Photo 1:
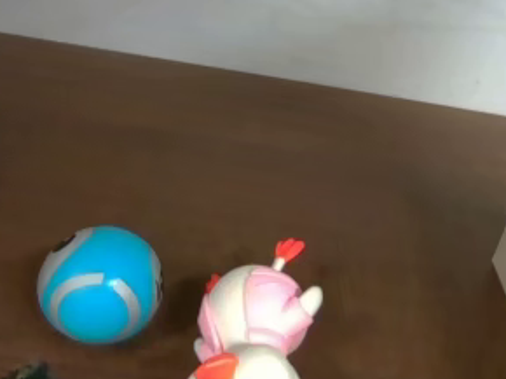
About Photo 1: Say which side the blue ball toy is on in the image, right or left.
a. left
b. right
a. left
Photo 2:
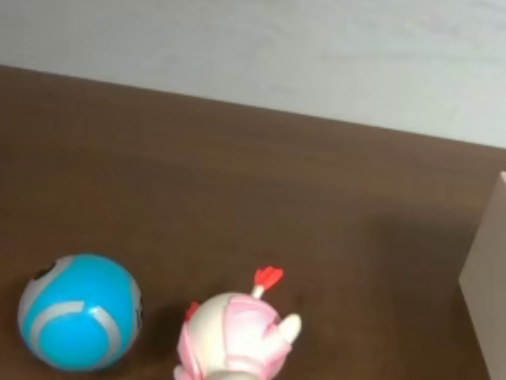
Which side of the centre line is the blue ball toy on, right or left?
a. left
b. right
a. left
